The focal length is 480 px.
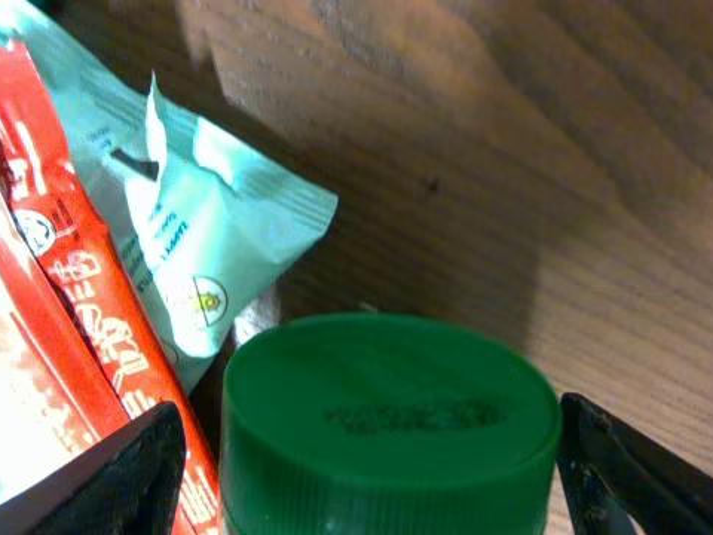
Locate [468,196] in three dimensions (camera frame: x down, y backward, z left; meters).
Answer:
(-0.018, -0.124, -0.029)

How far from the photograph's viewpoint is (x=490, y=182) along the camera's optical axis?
4.86 inches

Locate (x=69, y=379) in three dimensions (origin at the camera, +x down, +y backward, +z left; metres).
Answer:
(0.022, -0.094, 0.056)

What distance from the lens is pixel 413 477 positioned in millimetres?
68

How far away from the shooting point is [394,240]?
125 millimetres

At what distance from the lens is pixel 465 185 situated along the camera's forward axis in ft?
0.404

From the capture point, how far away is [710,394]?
5.78 inches

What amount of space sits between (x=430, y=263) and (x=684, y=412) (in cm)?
9.7

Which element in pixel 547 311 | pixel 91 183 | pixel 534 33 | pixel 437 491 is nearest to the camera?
pixel 437 491

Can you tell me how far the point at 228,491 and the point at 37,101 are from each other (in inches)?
2.78

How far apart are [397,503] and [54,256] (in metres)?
0.070

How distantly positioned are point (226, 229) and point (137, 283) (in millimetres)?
21

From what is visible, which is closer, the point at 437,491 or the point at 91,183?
the point at 437,491

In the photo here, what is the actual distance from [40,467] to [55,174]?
67mm

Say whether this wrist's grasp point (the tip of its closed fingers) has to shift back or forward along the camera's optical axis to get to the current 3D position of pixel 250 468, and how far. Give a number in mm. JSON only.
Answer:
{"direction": "back", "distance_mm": 21}

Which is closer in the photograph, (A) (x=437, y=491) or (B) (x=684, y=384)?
(A) (x=437, y=491)

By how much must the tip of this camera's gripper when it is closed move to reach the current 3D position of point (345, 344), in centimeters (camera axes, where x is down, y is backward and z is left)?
(-1.9, -0.1, 0.3)

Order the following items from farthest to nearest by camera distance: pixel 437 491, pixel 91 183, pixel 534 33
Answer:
pixel 534 33
pixel 91 183
pixel 437 491

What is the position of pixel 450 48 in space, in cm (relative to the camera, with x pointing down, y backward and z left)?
(-5.2, -11.4, -2.3)

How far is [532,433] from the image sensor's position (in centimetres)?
8.0

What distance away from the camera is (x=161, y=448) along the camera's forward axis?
8.8 cm

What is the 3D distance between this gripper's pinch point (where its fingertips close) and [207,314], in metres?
0.042

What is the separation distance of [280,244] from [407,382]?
43mm

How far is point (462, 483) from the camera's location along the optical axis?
0.068 m

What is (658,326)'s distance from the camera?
139 mm

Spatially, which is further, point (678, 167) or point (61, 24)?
point (678, 167)

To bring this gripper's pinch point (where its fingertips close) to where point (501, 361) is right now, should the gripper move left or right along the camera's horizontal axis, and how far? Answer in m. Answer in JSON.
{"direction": "right", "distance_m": 0.028}
